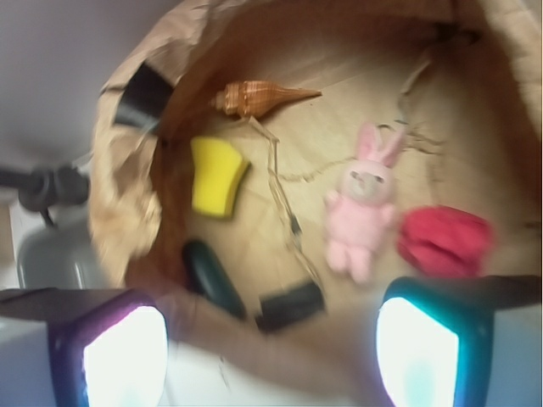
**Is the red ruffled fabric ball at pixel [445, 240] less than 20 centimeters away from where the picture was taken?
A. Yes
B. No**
A

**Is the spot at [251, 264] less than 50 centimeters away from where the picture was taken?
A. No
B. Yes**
B

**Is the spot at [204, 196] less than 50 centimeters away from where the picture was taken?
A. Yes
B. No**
A

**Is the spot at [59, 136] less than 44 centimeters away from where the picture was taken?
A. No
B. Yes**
B

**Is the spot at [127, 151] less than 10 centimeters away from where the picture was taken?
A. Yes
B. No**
B

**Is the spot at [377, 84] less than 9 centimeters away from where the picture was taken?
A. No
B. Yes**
A

